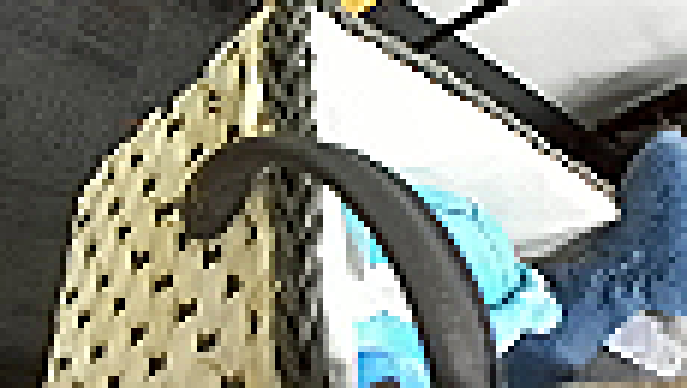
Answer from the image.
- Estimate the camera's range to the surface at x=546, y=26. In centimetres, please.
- 158.9cm.
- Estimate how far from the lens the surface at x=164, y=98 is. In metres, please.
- 1.016m.
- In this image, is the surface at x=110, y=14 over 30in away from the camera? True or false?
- True.
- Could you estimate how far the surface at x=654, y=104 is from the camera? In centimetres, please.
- 162.6cm.
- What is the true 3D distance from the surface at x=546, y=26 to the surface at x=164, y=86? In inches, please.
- 44.8in.
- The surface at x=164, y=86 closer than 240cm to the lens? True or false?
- True.
